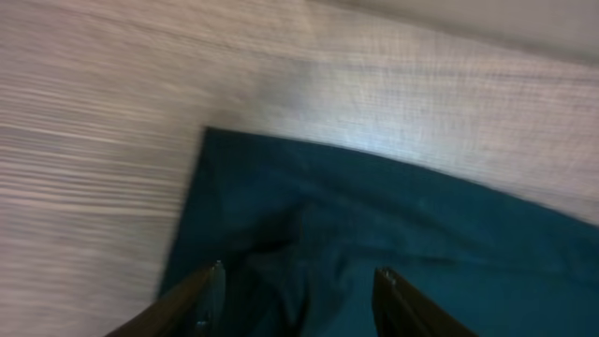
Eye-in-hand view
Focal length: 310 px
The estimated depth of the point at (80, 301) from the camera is 19 cm.
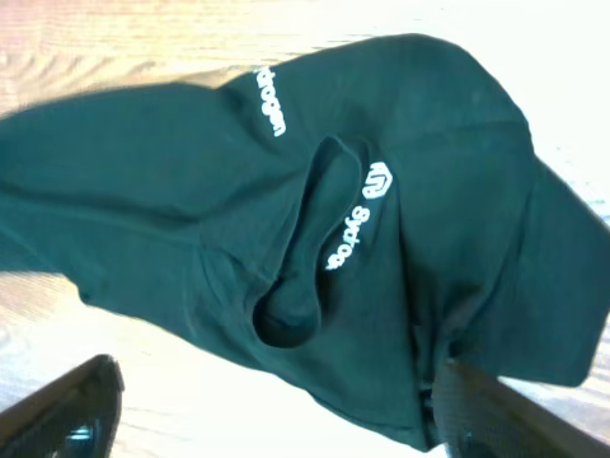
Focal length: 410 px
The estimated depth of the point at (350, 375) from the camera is 25 cm.
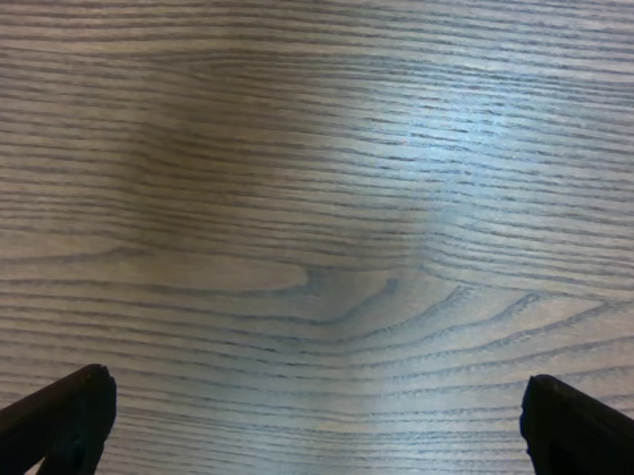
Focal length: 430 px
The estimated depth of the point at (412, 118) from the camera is 17 cm.
